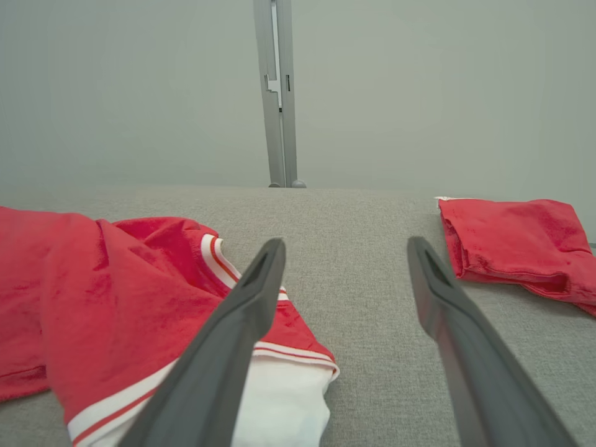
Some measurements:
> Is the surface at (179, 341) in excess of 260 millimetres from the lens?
no
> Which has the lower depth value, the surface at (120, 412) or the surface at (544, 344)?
the surface at (120, 412)
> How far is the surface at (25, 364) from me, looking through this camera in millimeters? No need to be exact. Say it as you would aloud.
two hundred six millimetres
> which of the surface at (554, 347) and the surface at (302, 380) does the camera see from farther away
the surface at (554, 347)
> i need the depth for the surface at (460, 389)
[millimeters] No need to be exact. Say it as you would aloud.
sixty-four millimetres
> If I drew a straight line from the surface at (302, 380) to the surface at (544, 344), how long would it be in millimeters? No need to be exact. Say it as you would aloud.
one hundred ninety-five millimetres
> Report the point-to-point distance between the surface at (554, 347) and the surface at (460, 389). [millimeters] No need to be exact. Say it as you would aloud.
two hundred twenty-eight millimetres
